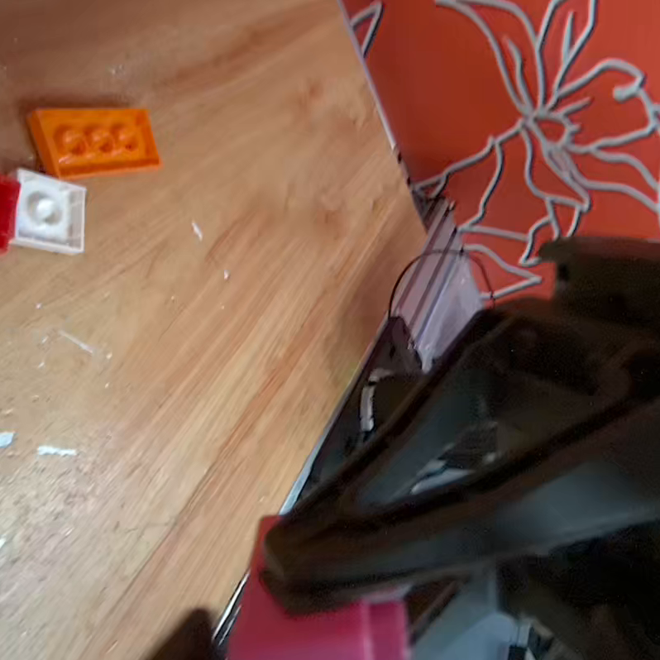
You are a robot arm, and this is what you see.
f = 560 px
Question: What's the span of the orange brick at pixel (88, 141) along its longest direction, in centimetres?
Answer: 6.1 centimetres

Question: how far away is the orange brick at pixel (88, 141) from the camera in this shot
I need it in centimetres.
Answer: 28.8 centimetres

